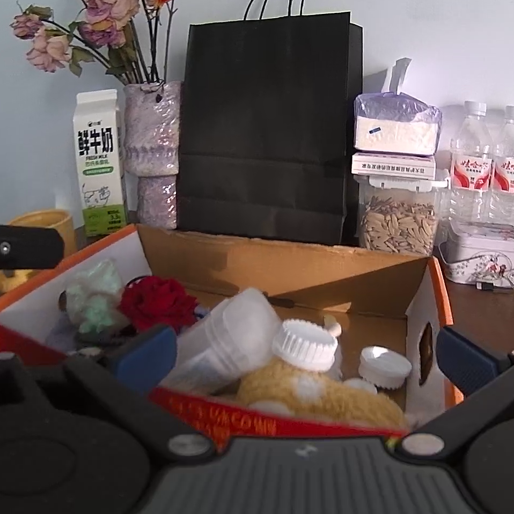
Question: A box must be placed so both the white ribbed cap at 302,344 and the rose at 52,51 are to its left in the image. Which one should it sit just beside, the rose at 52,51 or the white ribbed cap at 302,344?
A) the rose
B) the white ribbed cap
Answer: B

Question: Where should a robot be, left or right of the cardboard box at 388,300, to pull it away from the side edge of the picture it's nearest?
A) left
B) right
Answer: A

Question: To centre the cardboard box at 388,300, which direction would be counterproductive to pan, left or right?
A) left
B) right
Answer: A

